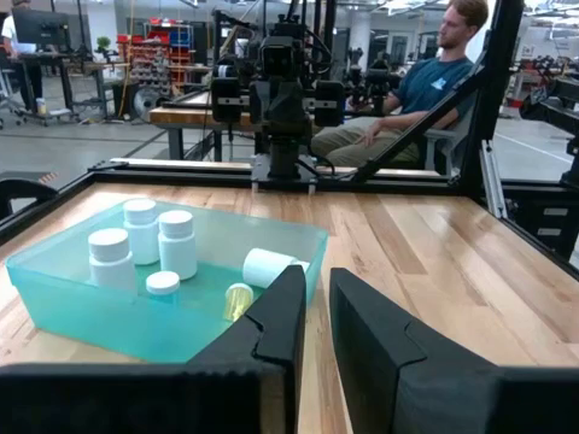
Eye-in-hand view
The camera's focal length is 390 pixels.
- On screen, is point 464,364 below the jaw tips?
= yes
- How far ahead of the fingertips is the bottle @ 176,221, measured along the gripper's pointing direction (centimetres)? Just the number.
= 31
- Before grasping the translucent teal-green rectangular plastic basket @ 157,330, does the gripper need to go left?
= yes
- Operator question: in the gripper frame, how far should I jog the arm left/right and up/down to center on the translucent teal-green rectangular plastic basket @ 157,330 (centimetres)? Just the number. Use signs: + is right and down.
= -11, 14
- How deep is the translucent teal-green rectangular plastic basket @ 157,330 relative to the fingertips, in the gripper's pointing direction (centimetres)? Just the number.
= 17
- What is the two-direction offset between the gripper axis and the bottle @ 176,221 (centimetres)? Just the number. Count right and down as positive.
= -13, 9
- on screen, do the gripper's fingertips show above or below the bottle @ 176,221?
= below
